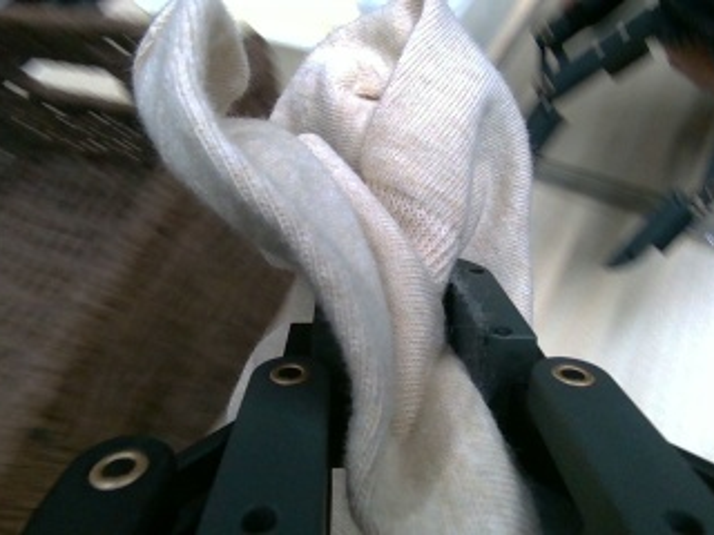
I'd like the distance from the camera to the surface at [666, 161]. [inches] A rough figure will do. Roughly 10 inches
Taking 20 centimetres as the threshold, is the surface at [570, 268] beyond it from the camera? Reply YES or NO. YES
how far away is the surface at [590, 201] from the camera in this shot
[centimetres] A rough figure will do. Roughly 26 centimetres
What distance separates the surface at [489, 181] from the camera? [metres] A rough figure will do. Roughly 0.13 metres
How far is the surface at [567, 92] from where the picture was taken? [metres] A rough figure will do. Roughly 0.20 metres
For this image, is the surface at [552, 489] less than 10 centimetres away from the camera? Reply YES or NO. YES
